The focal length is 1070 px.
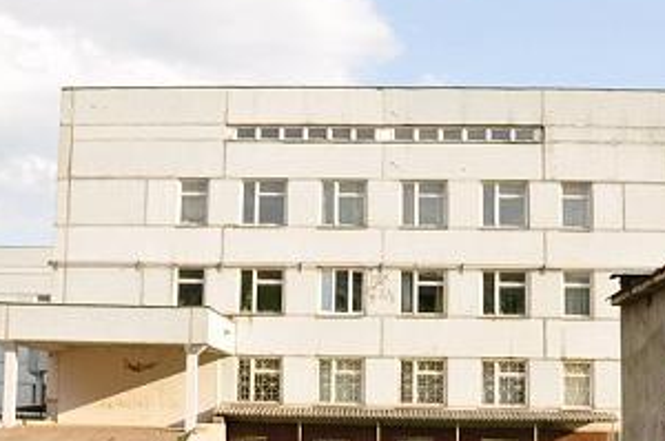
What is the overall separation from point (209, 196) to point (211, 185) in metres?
0.44

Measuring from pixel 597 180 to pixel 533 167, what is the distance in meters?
2.45

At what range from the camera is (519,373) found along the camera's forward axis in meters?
39.6

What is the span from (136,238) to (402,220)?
10167mm

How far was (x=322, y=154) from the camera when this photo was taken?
136 ft

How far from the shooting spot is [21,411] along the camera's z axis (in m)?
53.3

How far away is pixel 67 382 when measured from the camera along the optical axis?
39.2 meters

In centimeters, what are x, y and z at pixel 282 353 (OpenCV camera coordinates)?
(-188, 500, 4005)

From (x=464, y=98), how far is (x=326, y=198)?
6559 mm

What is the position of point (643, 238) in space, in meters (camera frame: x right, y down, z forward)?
(11.63, 0.67, 40.13)

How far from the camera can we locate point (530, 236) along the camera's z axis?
4045 centimetres

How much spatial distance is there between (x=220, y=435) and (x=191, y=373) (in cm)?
224

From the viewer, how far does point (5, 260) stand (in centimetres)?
6550

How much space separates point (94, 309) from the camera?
34.5 metres

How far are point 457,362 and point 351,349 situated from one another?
3.99 meters

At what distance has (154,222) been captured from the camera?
135 feet

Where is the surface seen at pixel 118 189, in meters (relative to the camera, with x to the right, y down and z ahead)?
(-8.23, -1.18, 41.46)

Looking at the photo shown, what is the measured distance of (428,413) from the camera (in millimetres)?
38423
